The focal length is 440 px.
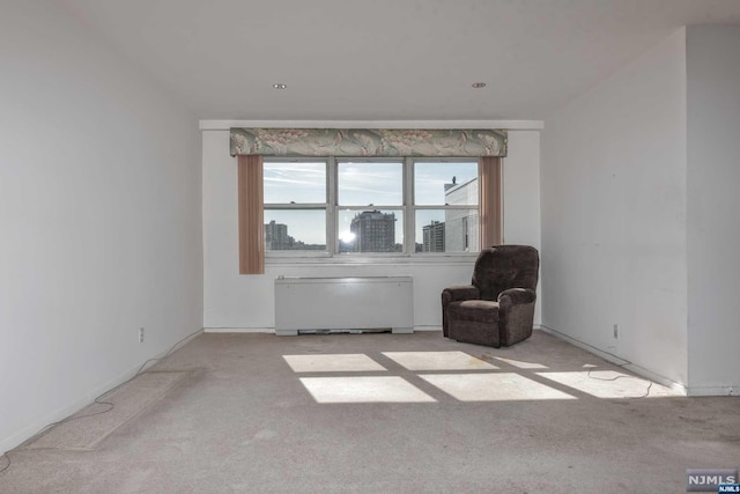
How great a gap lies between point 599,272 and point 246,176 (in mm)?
4070

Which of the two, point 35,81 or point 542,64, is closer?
point 35,81

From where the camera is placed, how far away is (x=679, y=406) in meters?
2.87

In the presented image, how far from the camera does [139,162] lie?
3.78 metres

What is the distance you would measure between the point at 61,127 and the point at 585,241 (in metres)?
4.51

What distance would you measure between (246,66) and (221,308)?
3.02m

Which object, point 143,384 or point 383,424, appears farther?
point 143,384

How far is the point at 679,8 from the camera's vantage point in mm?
2820

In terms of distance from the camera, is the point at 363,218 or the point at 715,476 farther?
the point at 363,218

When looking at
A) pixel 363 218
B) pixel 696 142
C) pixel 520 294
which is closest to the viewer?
pixel 696 142

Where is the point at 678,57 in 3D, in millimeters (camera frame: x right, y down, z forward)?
(2218, -1365, 3176)

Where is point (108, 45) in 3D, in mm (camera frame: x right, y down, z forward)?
(-1955, -1502, 3293)

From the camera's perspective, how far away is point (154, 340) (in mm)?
4020

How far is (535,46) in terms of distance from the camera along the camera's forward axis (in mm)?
3375

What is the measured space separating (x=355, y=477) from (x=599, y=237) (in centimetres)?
335

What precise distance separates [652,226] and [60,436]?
13.9 ft

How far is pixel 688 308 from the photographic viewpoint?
10.2 feet

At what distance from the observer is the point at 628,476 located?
6.59 ft

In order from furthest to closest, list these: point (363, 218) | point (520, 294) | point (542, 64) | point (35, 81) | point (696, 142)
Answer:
point (363, 218)
point (520, 294)
point (542, 64)
point (696, 142)
point (35, 81)

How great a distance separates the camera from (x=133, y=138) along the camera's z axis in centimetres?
368

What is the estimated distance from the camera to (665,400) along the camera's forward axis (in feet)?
9.75

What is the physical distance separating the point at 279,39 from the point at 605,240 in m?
3.33

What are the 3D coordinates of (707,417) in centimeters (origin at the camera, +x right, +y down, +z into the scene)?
(206, 104, 269)
